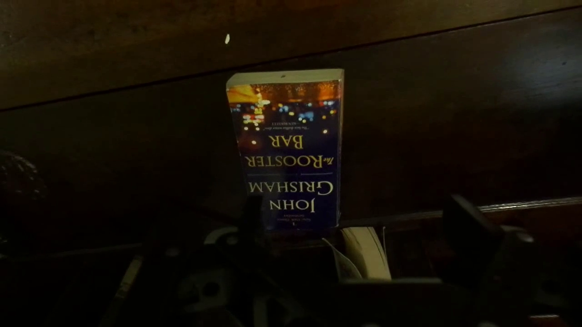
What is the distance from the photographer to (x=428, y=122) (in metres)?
0.36

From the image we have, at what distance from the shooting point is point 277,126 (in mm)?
326

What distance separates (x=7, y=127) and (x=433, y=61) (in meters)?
0.48

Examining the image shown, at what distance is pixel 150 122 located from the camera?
0.38m

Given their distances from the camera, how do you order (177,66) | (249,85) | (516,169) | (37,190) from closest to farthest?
(249,85)
(177,66)
(516,169)
(37,190)

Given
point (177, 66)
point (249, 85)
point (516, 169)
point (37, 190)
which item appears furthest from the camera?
point (37, 190)

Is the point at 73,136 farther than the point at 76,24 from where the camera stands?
Yes

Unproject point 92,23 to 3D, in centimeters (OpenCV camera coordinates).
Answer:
(-19.0, -13.4, 31.7)

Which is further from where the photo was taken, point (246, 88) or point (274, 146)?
point (274, 146)

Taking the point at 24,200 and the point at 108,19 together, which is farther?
the point at 24,200

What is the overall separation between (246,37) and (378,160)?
7.79 inches

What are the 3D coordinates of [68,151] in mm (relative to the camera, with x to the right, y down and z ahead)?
(-274, -16, 406)

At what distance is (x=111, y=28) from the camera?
319mm

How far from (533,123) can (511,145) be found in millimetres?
30

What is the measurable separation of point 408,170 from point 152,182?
318 mm

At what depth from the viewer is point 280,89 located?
0.990 ft

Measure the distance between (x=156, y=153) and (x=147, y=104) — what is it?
6.3cm

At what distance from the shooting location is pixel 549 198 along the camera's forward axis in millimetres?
407

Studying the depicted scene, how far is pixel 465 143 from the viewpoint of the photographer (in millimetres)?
369

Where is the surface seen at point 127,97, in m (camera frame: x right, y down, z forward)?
(-0.179, -0.073, 0.359)

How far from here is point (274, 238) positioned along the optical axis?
45.6 cm

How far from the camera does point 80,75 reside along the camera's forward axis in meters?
0.35

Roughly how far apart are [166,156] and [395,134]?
26.9 cm
